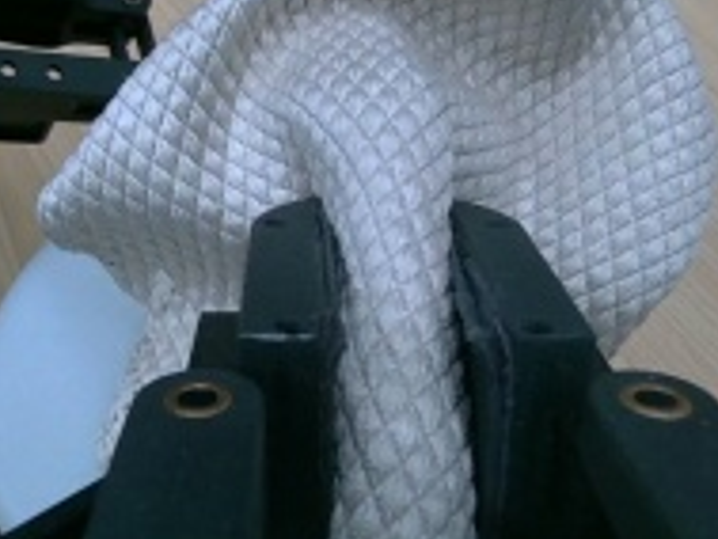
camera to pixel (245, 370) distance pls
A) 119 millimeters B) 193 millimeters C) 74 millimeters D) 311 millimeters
C
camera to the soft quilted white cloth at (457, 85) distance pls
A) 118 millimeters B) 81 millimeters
A
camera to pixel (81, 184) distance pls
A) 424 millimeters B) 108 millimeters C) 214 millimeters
B
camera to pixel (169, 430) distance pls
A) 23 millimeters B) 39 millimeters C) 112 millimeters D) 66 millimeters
D
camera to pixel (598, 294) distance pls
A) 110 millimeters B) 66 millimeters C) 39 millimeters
A
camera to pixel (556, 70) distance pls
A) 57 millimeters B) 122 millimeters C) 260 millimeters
B
